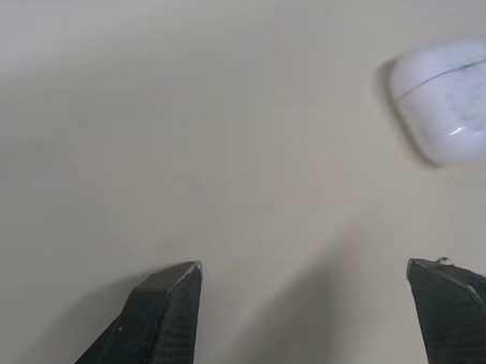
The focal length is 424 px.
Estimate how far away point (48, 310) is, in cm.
8.7
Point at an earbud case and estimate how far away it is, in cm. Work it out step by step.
Pixel: (453, 98)
Edge pixels: (428, 46), (480, 154)
Size in the image = √((480 − 428)² + (154 − 46)²) = 120 px
True size ≈ 4.5 cm
Depth = focal length × true size / size in the image = 424 × 4.5 / 120 = 15.9 cm
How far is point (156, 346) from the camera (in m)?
0.065
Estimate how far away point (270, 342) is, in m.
0.106
